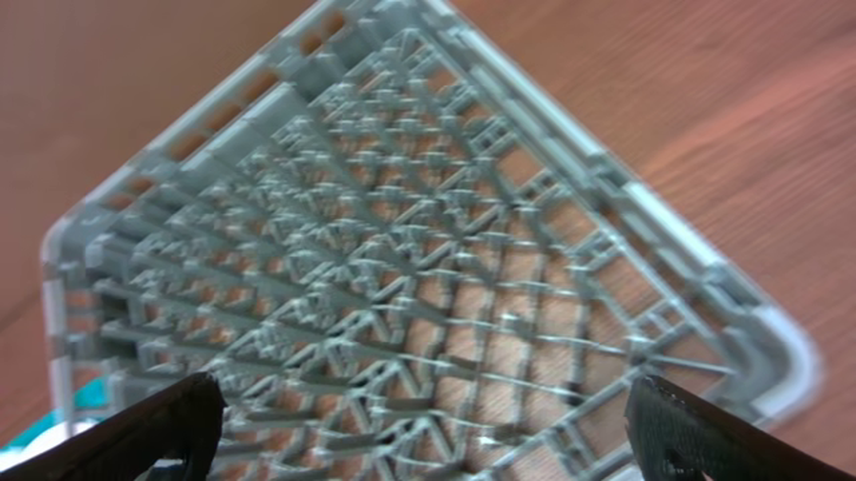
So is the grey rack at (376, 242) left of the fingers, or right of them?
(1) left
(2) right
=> (1)
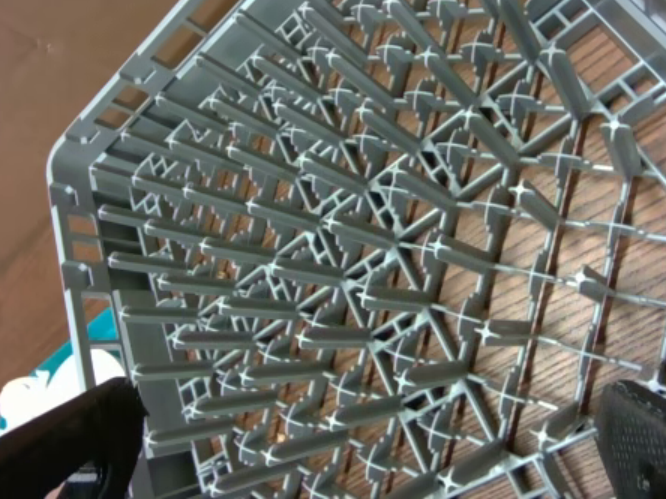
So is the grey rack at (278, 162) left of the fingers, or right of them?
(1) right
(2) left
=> (2)
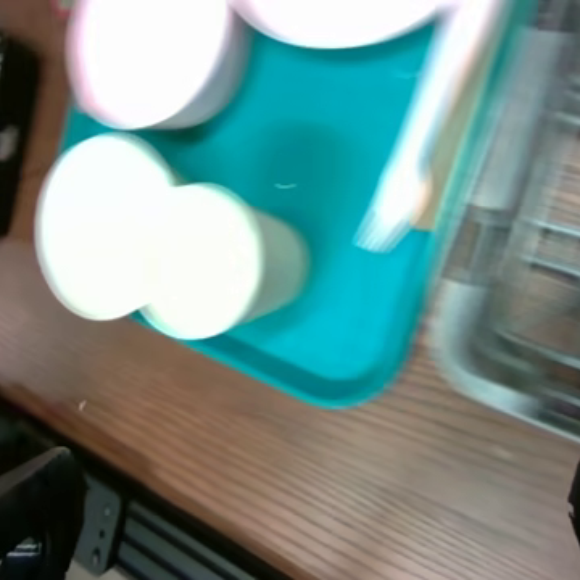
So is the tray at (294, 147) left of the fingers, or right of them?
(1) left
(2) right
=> (1)
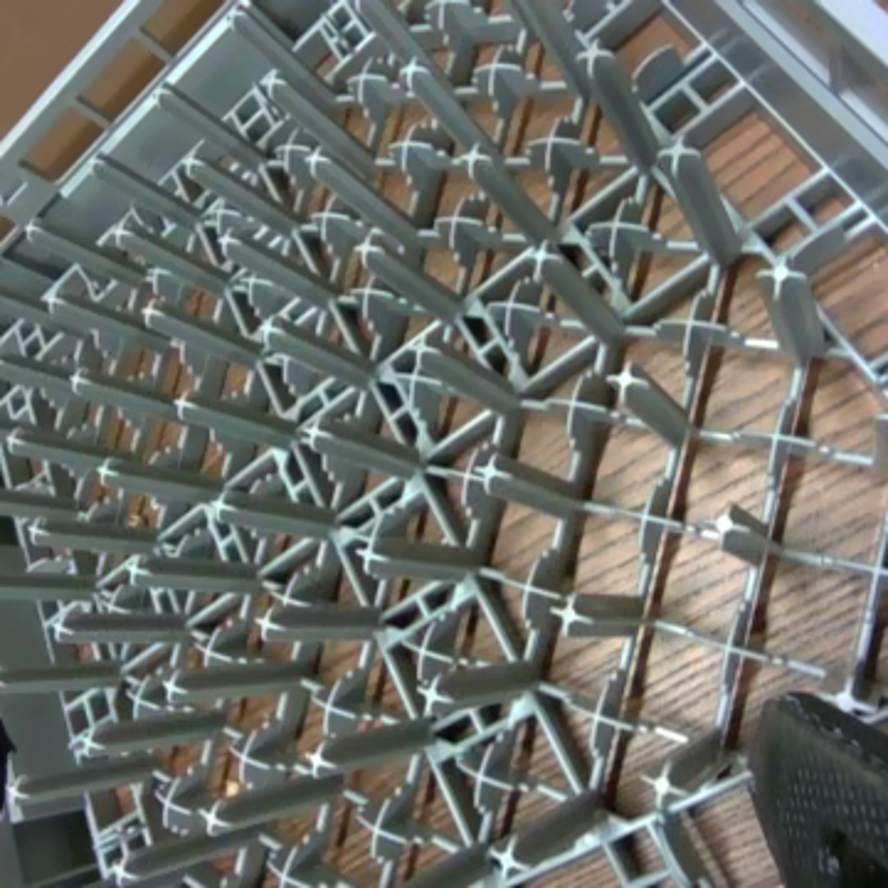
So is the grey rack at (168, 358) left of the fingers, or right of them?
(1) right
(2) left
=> (2)
